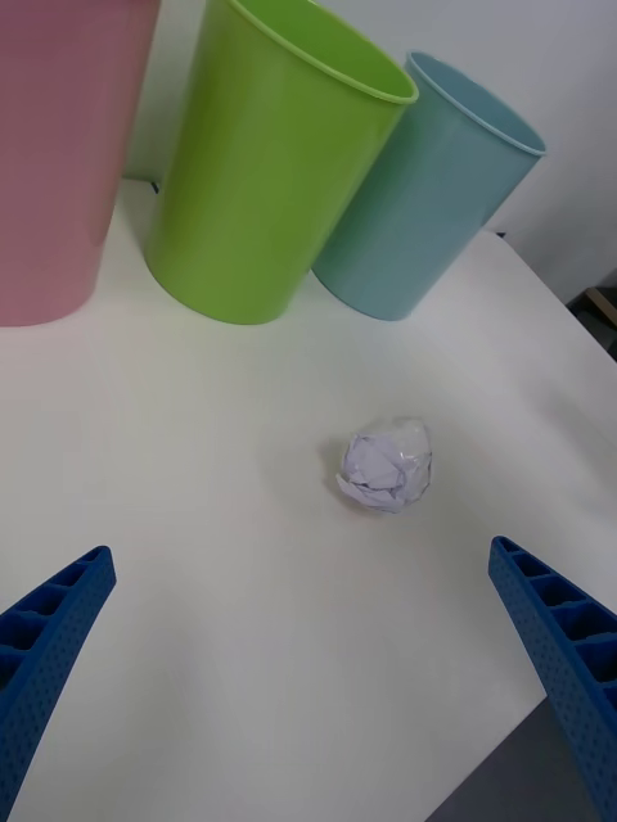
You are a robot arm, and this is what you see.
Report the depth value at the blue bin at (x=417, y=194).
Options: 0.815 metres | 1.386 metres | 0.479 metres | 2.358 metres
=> 0.479 metres
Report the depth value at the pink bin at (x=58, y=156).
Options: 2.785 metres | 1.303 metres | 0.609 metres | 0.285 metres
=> 0.285 metres
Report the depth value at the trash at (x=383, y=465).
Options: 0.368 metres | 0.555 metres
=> 0.368 metres
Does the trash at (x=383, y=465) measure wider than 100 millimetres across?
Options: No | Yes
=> No
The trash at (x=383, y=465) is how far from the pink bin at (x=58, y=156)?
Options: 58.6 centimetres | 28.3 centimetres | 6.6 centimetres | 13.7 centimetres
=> 28.3 centimetres
